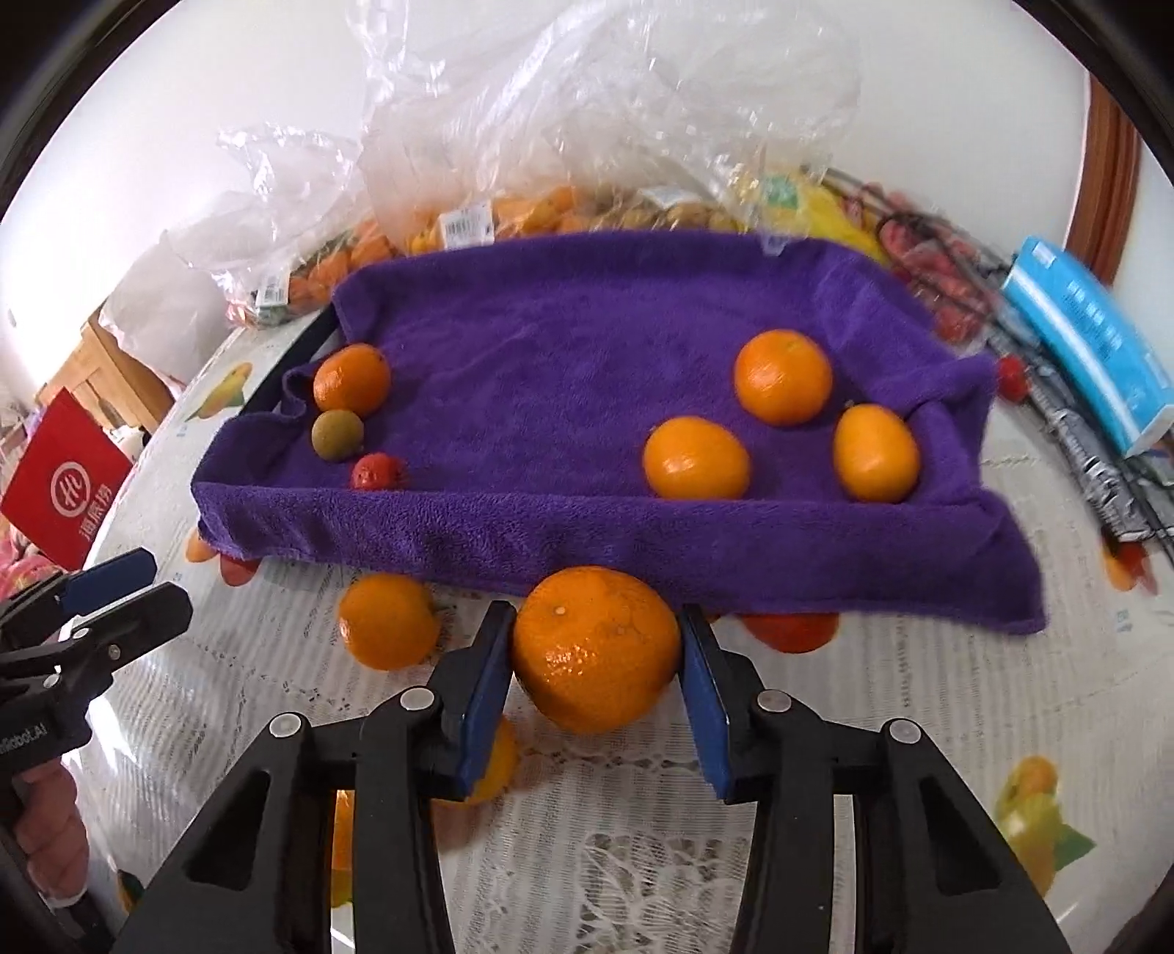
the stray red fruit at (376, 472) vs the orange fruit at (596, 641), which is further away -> The stray red fruit sits farther back.
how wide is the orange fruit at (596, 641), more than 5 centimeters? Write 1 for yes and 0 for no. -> 0
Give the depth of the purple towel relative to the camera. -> 21.8 centimeters or so.
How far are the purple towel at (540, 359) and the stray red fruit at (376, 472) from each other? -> Somewhere around 10.1 centimeters.
